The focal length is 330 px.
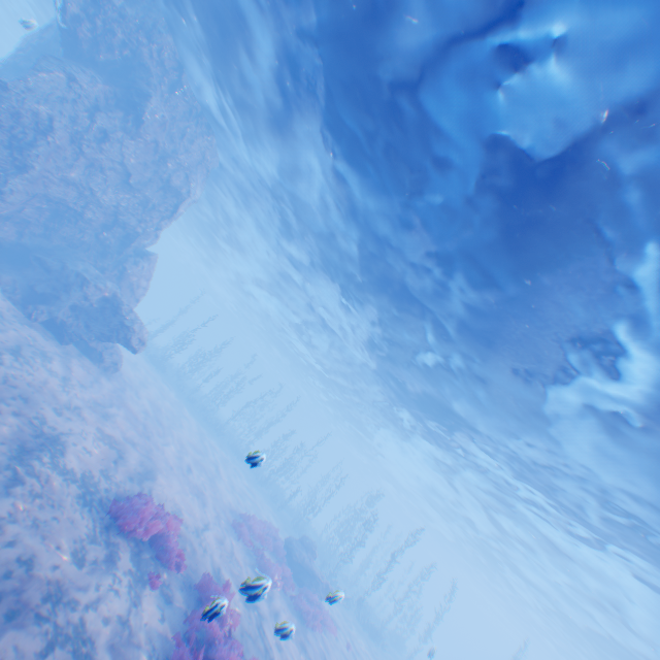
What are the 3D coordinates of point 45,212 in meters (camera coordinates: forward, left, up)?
(15.77, 13.58, 5.59)

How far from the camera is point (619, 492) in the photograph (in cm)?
1309

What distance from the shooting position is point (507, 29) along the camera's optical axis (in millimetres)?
6500

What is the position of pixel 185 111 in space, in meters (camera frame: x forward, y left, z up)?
(18.03, 7.92, 11.92)

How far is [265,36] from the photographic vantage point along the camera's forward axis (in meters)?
11.4

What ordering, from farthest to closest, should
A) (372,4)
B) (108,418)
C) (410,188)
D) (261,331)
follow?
(261,331), (108,418), (410,188), (372,4)

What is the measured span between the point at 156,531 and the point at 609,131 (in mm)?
13875

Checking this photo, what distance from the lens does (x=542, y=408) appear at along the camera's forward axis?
13.3 metres

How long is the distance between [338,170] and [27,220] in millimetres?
14485

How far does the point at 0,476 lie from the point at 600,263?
552 inches

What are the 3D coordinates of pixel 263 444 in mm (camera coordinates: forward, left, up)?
(77250, 15571, -26917)

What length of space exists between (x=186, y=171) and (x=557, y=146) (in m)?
18.3

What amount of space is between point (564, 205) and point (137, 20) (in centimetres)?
1927

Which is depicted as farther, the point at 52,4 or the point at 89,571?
the point at 52,4

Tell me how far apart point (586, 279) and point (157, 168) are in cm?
1988

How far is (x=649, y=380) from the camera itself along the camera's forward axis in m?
9.06

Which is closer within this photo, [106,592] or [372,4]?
[106,592]

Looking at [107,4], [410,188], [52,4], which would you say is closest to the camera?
[410,188]

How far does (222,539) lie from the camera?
13758mm

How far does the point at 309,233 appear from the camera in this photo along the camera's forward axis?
18.5m

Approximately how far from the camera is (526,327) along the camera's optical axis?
11.1 m

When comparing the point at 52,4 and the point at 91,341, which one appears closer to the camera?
the point at 91,341

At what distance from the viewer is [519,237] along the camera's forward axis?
9.20 m
